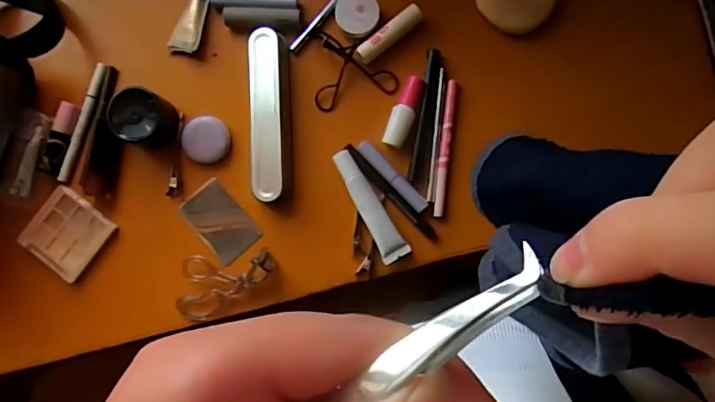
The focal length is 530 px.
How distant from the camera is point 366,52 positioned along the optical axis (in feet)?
1.711

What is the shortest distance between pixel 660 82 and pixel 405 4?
257 mm

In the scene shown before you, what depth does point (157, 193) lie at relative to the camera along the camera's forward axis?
526 millimetres

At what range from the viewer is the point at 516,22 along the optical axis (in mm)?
511

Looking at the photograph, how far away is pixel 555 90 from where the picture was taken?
0.524 m

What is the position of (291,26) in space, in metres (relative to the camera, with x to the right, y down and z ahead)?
(-0.065, -0.172, 0.525)

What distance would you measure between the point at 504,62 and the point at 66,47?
0.442 m

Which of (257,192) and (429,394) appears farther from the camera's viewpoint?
(257,192)

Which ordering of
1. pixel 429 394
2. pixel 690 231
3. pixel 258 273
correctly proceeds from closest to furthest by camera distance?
pixel 690 231 < pixel 429 394 < pixel 258 273

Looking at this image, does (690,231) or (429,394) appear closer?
(690,231)

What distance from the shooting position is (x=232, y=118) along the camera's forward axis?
0.539 metres

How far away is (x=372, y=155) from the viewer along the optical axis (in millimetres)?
518

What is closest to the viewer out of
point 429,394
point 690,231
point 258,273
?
point 690,231

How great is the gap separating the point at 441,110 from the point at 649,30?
0.215 m

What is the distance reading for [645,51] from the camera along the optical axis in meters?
0.516

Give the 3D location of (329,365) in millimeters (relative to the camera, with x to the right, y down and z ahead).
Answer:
(-6, 37, 119)

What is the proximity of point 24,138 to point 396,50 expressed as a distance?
0.380 metres

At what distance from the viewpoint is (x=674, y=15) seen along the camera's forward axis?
1.682 ft

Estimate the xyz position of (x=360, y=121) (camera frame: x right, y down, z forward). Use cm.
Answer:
(0.3, -7.9, 52.9)

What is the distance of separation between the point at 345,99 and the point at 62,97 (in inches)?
11.66

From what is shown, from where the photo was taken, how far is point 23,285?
0.527m

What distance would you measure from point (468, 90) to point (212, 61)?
26.0cm
